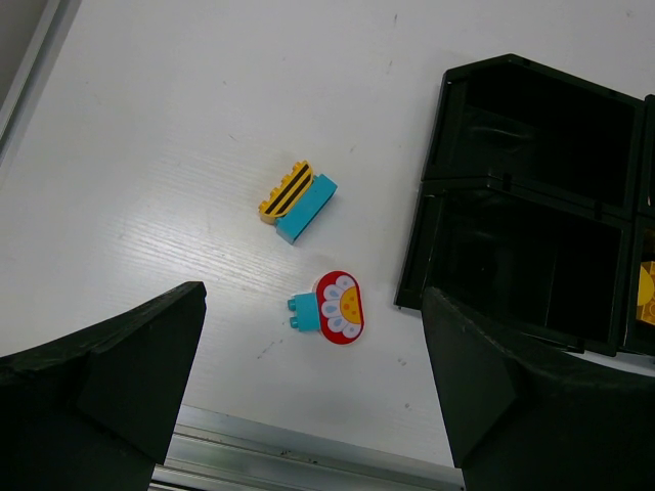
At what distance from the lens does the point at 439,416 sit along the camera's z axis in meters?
0.380

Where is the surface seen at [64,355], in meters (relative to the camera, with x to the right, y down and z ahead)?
(-0.052, 0.021, 0.079)

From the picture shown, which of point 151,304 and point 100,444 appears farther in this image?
point 151,304

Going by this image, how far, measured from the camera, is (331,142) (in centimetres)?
39.9

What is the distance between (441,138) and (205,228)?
23.7 centimetres

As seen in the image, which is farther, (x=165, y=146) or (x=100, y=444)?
(x=165, y=146)

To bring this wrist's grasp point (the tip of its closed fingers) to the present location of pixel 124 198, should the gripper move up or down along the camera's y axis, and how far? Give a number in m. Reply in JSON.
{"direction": "up", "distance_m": 0.062}

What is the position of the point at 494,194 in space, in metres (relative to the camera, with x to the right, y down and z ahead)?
(0.142, -0.046, 0.341)

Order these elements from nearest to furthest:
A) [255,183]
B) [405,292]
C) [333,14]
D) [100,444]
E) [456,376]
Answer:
[100,444], [456,376], [405,292], [255,183], [333,14]

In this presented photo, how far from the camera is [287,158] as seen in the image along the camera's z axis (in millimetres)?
390

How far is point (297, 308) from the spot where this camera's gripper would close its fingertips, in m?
0.196

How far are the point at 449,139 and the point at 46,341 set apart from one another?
399 mm

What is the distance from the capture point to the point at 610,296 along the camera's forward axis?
0.340 m

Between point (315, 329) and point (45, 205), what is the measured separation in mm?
265

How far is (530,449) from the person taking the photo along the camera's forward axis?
2.79 inches

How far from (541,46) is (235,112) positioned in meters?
0.356

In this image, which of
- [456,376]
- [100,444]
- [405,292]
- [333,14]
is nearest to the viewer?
[100,444]

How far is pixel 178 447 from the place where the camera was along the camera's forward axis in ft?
1.136

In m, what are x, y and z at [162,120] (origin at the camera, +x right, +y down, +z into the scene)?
(-0.156, -0.122, 0.377)

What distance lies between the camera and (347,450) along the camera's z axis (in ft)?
1.196

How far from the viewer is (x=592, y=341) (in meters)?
0.330

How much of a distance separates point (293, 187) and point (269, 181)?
0.040 metres

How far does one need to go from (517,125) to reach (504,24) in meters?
0.123

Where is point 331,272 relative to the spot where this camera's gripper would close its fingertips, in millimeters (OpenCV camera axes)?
(9, 4, 201)

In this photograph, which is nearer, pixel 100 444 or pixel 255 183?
pixel 100 444

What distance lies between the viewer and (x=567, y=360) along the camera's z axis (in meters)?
0.080

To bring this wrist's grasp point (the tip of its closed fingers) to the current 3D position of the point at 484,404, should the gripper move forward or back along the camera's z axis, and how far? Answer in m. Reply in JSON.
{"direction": "back", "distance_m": 0.059}
